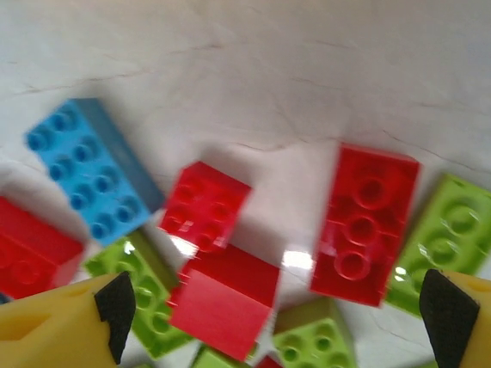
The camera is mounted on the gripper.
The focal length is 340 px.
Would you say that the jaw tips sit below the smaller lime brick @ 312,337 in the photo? no
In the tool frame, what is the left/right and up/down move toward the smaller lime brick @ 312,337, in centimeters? right: 1.7cm; down: 6.5cm
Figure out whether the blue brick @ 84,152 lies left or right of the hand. left
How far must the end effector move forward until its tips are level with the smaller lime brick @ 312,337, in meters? 0.033m
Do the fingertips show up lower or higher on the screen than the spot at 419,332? higher
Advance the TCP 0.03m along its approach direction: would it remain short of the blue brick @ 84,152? yes
